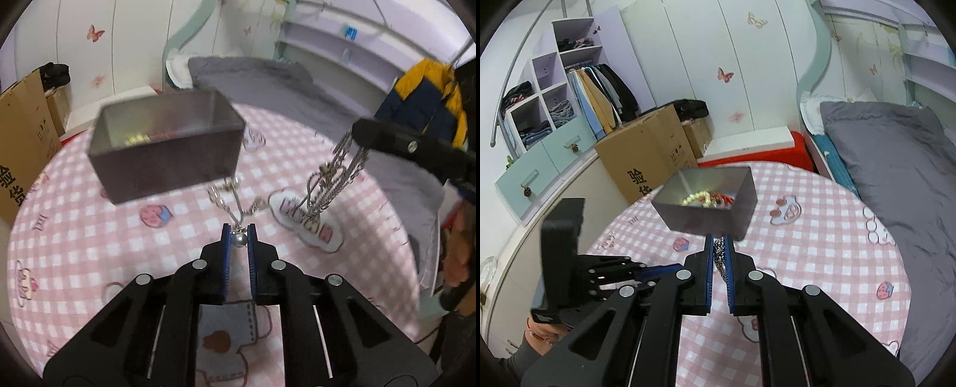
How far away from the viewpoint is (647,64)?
3.697 feet

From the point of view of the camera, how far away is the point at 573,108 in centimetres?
85.4

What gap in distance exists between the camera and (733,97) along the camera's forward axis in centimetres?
125.1

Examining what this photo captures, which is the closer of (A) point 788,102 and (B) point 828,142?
(B) point 828,142

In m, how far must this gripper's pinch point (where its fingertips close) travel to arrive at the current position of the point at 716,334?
0.120

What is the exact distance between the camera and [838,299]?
14.3cm

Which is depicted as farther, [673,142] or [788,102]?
[788,102]

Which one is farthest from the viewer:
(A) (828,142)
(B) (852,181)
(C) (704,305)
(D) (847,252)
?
(A) (828,142)

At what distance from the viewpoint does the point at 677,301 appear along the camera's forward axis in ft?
0.208

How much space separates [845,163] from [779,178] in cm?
58.4

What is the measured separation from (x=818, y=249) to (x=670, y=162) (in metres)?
0.834

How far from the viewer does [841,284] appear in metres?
0.155

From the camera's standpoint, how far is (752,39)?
3.037 ft

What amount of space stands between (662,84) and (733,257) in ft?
5.043

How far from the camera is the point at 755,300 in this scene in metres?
0.068

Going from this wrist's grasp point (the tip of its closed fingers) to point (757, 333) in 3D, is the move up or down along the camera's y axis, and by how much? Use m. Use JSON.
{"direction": "down", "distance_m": 0.109}

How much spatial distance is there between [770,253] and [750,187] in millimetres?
102

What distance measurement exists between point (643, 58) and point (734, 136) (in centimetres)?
101.8

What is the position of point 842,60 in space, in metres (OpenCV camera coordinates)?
(0.919, -0.972, 0.835)

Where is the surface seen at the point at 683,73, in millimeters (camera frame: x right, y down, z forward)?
(-254, -916, 1169)

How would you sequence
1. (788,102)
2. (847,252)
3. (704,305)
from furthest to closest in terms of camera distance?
(788,102) → (847,252) → (704,305)

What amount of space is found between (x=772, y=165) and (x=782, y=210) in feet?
0.419

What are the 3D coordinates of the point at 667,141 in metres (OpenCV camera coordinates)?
(-0.258, -0.271, 0.900)

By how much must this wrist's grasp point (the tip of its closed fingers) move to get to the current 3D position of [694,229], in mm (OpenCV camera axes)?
(-35, 17, 147)

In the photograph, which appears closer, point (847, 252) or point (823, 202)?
point (847, 252)

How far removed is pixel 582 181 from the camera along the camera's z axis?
0.836m

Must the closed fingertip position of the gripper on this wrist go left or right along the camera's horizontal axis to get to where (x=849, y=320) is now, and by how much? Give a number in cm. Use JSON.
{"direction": "right", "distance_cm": 4.8}
